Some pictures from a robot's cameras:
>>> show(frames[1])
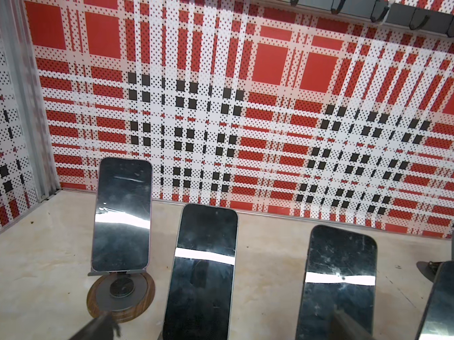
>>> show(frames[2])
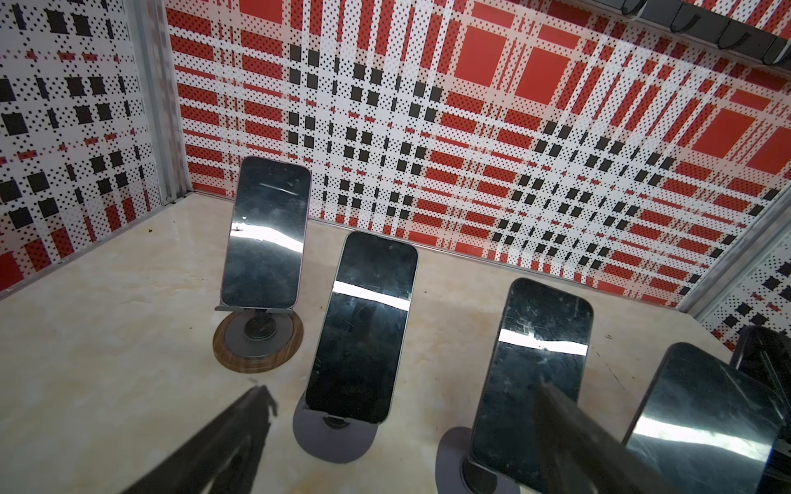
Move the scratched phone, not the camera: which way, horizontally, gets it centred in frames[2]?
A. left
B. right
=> A.
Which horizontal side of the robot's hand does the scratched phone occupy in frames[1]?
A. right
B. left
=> A.
